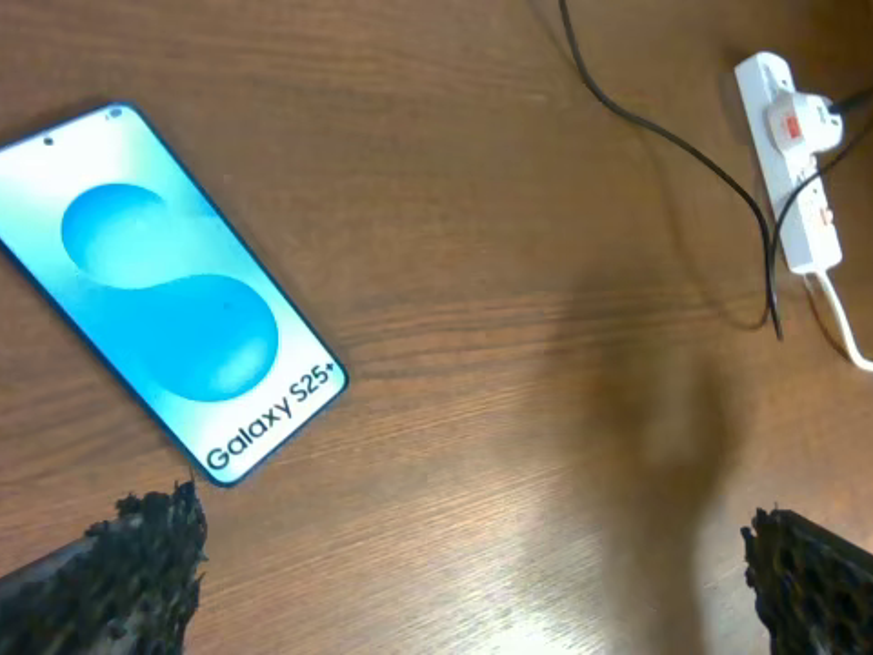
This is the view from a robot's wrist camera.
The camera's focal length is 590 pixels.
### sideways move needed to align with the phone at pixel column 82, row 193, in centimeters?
16.3 centimeters left, approximately.

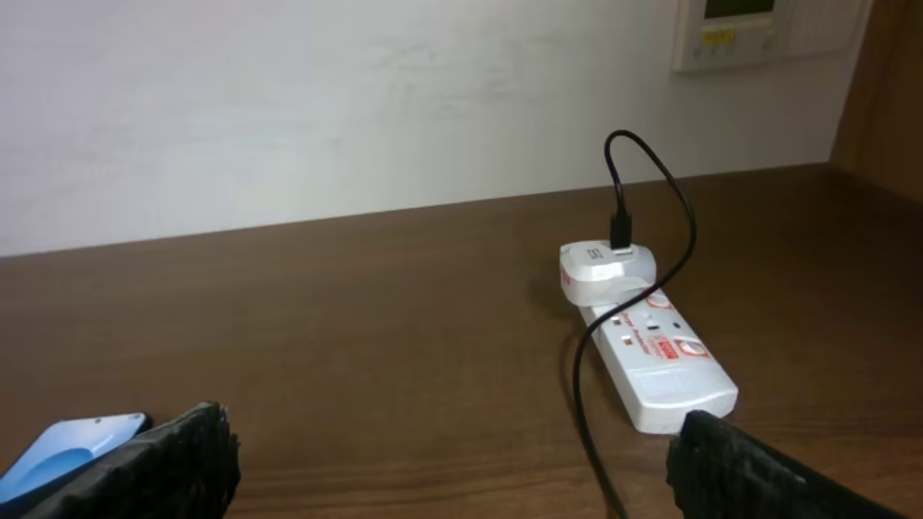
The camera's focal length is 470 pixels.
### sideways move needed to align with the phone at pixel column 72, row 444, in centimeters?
25.9 centimeters left, approximately.

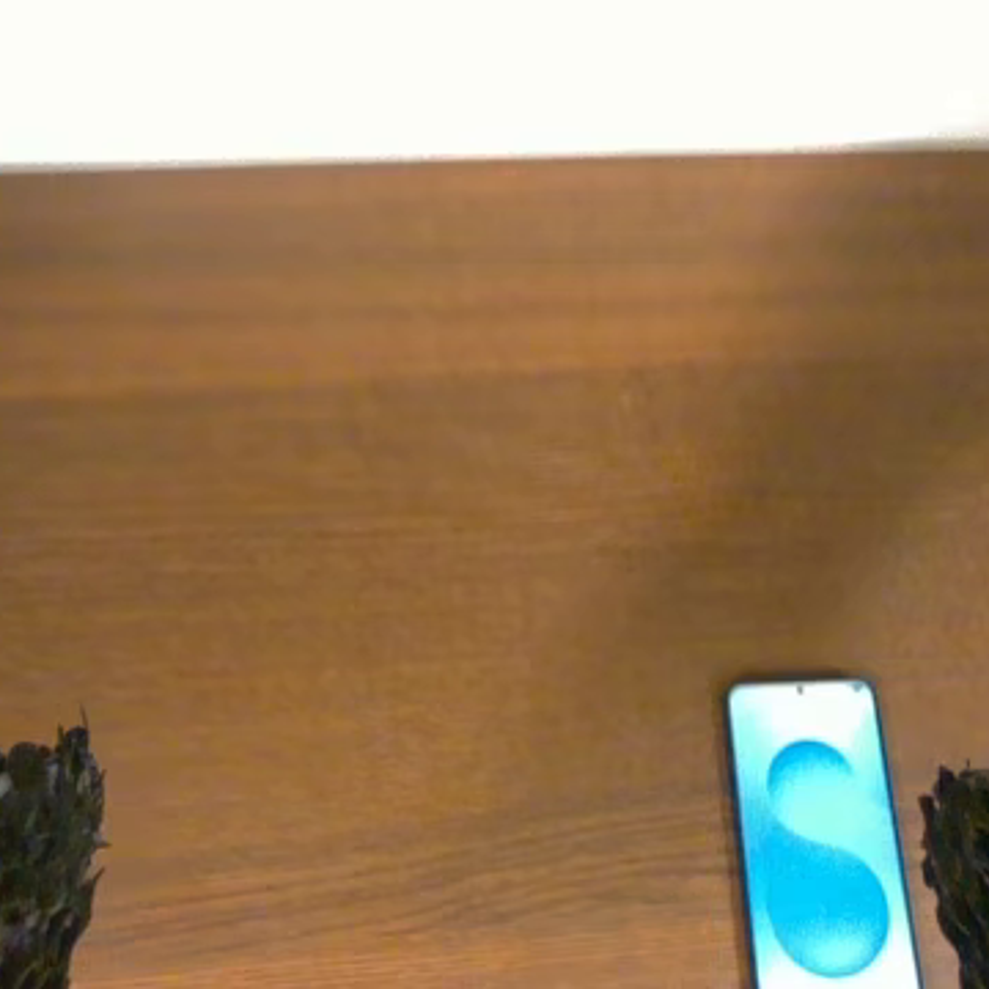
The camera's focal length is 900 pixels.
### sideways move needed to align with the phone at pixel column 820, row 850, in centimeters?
13.4 centimeters right, approximately.

